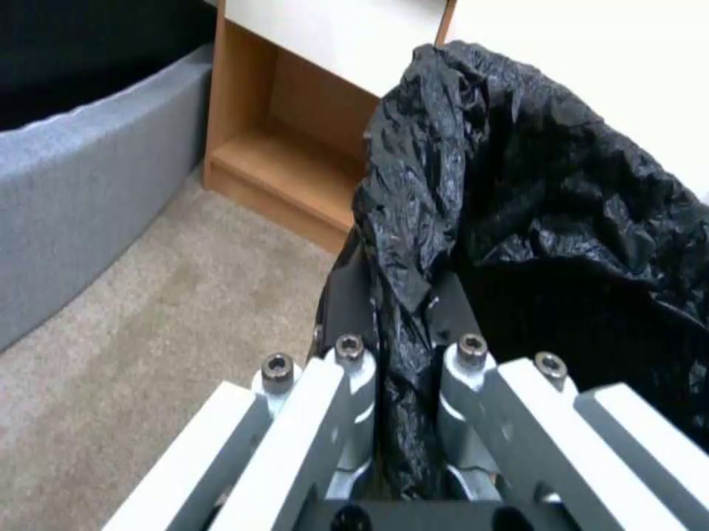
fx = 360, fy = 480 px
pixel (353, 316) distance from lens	106 millimetres
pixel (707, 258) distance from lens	165 millimetres
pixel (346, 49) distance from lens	635 millimetres
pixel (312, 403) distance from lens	78 millimetres
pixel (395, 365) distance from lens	96 millimetres
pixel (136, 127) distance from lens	543 millimetres
